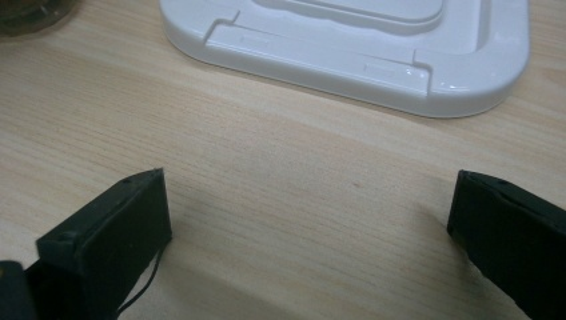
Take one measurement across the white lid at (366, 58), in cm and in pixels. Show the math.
Real span ≈ 13.7 cm
Opposite edges: (199, 58), (527, 58)
Span in pixels = 527 - 199 = 328 px
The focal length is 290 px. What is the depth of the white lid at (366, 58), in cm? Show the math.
Distance from the camera = focal length · real span / span in pixels = 290 · 13.7 / 328 = 12.1 cm
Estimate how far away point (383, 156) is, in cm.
10.9
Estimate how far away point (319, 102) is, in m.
0.121
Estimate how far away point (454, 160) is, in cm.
10.8
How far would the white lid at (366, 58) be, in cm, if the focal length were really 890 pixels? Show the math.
Distance from the camera = focal length · real span / span in pixels = 890 · 13.7 / 328 = 37.2 cm
